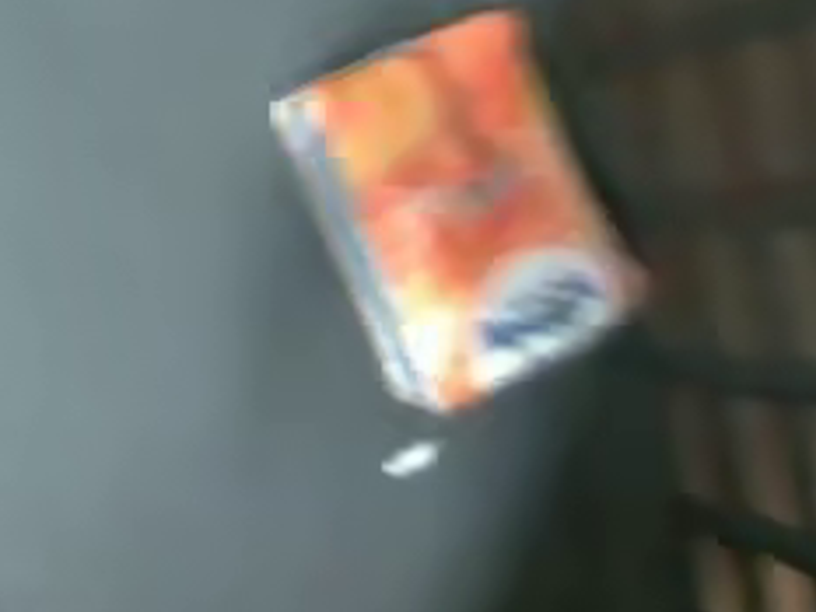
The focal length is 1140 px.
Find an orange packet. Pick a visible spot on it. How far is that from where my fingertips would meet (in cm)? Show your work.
Where the fingertips would meet: pixel (378, 575), depth: about 9.5 cm
Orange packet: pixel (460, 208), depth: about 23.5 cm
Forward = object depth - fingertip depth = 23.5 - 9.5 = 14.0 cm
Right of the fingertips: about 1.5 cm
Down from the fingertips: about -2.6 cm
Distance = sqrt(forward^2 + right^2 + down^2) = sqrt(14.0^2 + 1.5^2 + (-2.6)^2) = 14.3 cm
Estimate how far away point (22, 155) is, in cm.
23.6
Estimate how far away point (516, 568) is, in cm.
26.5
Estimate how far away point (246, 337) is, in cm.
24.8
